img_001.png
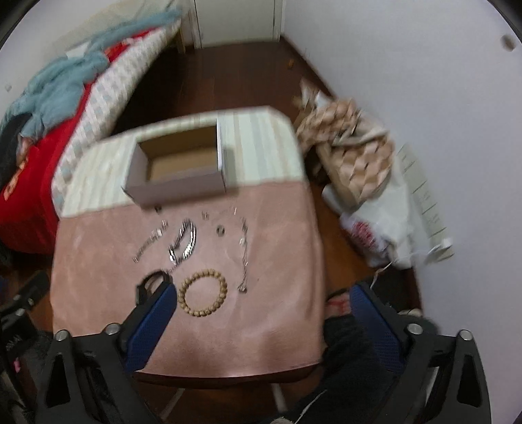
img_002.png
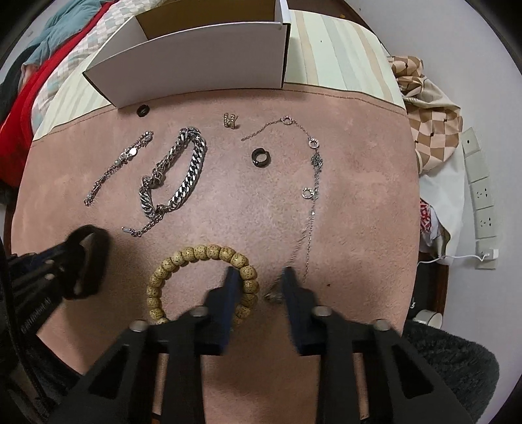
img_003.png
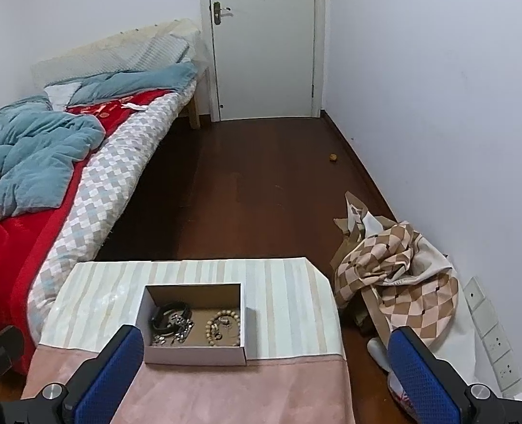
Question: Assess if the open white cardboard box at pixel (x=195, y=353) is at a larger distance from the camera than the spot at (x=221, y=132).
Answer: no

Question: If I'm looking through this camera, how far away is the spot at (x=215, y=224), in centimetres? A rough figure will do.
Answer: ~138 centimeters

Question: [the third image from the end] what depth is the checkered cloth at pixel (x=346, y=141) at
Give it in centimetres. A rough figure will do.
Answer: ~72 centimeters

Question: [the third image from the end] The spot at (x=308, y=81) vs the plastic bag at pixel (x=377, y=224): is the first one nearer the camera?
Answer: no

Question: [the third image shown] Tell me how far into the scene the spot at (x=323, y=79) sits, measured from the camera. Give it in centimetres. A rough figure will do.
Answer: ~226 centimeters

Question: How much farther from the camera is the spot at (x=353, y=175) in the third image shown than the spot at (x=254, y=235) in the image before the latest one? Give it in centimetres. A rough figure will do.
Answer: 158 centimeters

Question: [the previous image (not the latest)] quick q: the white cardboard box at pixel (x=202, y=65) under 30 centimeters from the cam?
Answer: yes

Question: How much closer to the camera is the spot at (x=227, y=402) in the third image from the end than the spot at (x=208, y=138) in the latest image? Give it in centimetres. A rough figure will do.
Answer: 167 centimeters

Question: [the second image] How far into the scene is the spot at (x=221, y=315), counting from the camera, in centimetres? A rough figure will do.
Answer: ~8 centimeters

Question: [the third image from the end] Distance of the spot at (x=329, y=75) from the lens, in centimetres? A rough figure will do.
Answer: ~110 centimeters

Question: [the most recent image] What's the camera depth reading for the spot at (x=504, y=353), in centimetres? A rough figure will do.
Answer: ~51 centimeters

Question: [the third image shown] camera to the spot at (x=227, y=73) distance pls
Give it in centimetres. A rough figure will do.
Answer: ~220 centimeters

